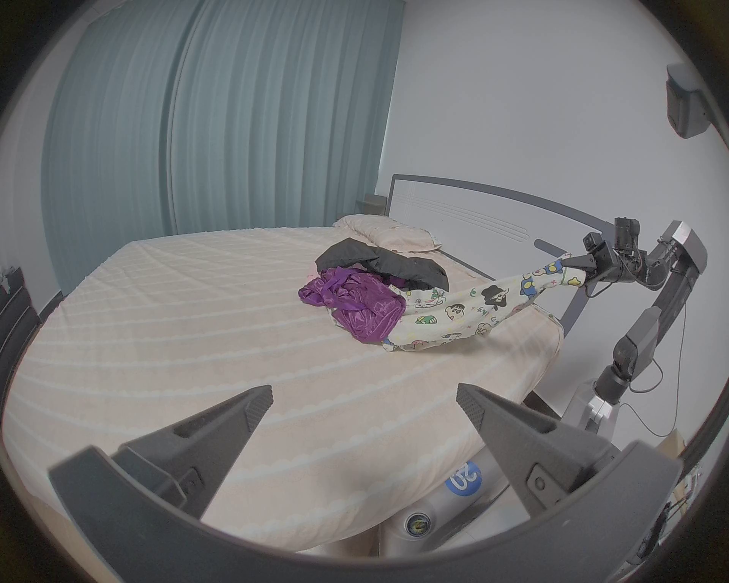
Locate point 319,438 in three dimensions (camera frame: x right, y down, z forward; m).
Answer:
(-0.066, 0.219, 0.246)

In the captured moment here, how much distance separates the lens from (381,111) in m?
1.39

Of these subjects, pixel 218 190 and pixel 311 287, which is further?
pixel 218 190

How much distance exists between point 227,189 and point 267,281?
1.15m

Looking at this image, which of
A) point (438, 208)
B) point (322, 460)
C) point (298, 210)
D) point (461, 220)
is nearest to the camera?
point (322, 460)

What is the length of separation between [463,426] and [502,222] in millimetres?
906

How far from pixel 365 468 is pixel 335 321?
1.059ft

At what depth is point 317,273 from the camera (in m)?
0.66

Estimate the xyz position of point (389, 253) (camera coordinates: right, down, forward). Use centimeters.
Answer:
(9.0, -13.1, 67.6)

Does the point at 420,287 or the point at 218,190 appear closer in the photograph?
the point at 420,287

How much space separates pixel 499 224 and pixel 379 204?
1.14m

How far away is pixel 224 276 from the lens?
609 millimetres

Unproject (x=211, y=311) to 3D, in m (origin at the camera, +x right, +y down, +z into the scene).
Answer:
(-0.404, 0.054, 0.441)

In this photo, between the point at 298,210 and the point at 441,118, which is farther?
the point at 298,210

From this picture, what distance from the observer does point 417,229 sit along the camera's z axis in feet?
4.16

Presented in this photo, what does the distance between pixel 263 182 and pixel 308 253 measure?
907 mm

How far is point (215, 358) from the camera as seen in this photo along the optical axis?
1.061ft

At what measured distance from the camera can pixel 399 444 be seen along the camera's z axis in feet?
0.83

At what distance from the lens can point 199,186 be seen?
107.3 centimetres

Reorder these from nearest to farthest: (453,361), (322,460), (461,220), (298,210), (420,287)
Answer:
(322,460), (453,361), (420,287), (461,220), (298,210)

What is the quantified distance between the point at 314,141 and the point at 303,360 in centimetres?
162.8

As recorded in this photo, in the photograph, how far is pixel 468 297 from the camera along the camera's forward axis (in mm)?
377

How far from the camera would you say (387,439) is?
259mm
